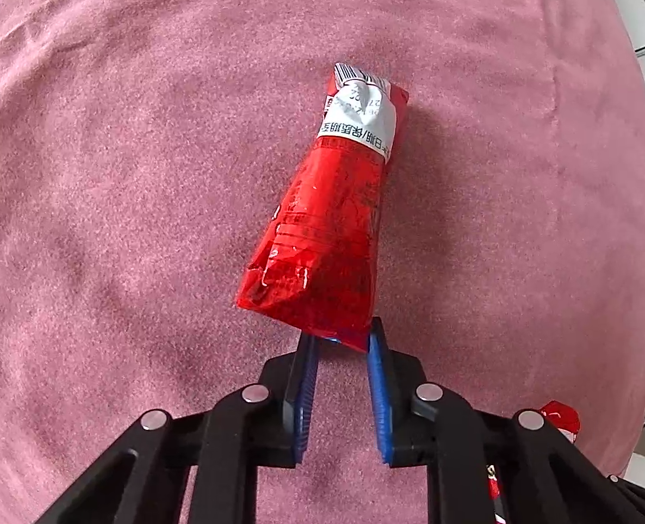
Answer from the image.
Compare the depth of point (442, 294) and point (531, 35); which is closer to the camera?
Point (442, 294).

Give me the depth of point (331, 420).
12.6 cm.

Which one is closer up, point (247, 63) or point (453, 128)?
Point (247, 63).

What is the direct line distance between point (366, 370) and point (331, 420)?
2.6 cm.

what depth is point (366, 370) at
13.1 cm.

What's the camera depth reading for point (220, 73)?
11.3 cm.

